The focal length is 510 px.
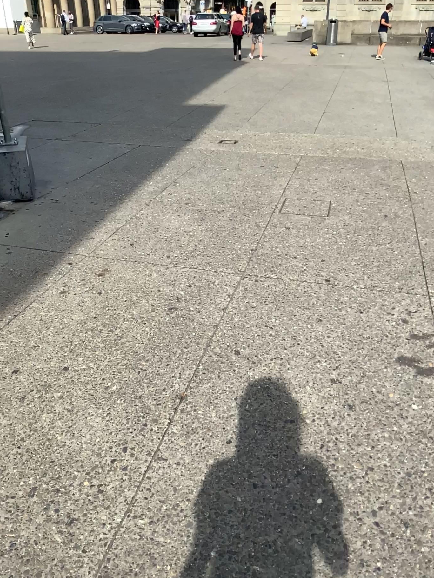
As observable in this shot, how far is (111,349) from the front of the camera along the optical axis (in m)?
2.54

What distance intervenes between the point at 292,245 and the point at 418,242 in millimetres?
910

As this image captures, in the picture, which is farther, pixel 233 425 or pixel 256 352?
pixel 256 352

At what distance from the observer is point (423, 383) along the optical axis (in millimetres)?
2284

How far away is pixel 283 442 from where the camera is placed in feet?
6.55

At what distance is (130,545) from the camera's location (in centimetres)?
162

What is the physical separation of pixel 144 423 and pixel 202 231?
2.04 m

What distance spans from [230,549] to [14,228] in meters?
3.15

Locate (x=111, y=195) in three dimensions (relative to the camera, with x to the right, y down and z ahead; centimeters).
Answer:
(-96, -85, 458)

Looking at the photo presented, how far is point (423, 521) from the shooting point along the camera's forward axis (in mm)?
1690

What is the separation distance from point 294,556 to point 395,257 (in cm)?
234

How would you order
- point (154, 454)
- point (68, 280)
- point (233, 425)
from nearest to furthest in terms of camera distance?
point (154, 454) < point (233, 425) < point (68, 280)

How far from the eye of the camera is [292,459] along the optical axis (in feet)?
6.31

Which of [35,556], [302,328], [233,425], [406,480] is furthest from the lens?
[302,328]

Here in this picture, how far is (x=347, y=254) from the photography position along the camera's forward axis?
3.47m

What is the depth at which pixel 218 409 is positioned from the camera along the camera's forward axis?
217 cm

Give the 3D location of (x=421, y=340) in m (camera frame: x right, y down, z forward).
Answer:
(1.04, 0.26, 2.57)

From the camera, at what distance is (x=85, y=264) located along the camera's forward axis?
3390mm

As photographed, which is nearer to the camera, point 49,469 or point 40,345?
point 49,469

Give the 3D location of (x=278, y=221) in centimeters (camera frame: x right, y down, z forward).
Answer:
(49, -54, 403)

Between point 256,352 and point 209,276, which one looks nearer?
point 256,352

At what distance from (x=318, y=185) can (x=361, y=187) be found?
0.39 m

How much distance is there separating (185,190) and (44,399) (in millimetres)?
2862
